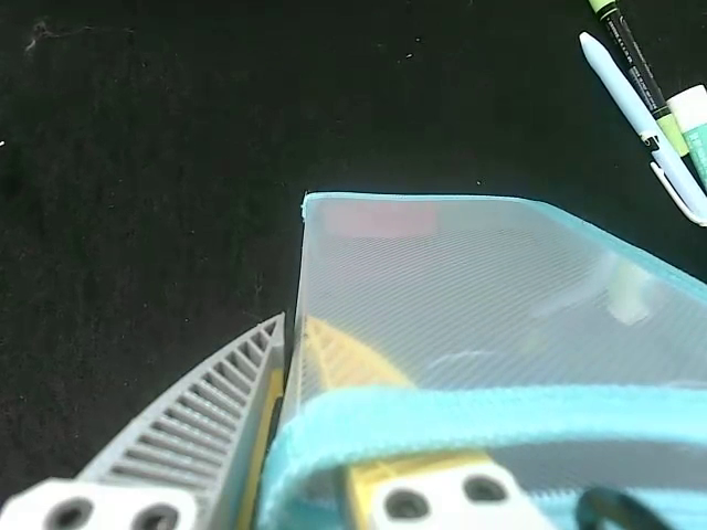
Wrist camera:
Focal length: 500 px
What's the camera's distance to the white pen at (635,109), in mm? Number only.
332
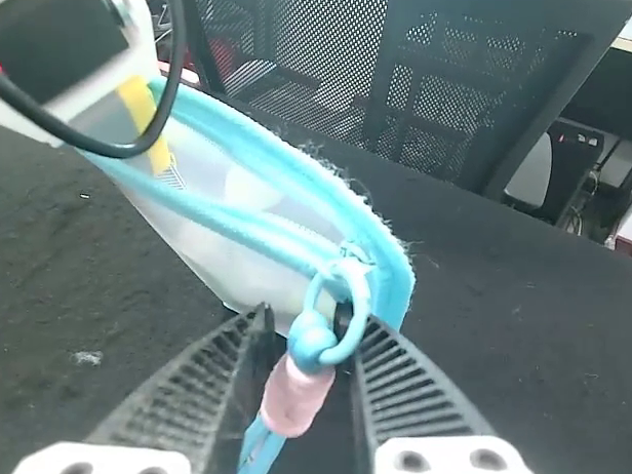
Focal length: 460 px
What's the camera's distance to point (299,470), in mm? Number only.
246
